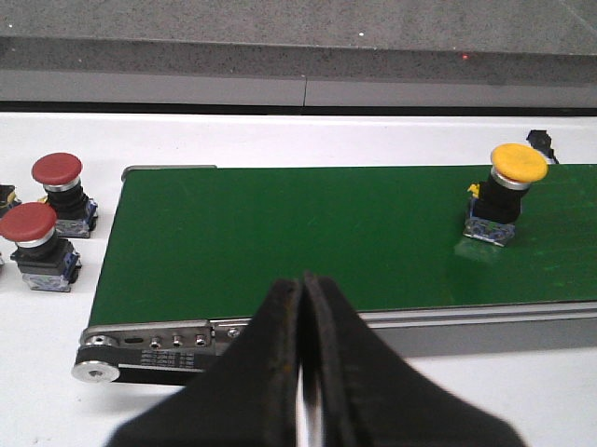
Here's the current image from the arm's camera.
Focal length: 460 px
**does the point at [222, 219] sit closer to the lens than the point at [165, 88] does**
Yep

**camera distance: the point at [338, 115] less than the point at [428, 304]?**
Nope

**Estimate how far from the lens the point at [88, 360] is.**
Approximately 27.2 cm

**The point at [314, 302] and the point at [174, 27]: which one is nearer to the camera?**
The point at [314, 302]

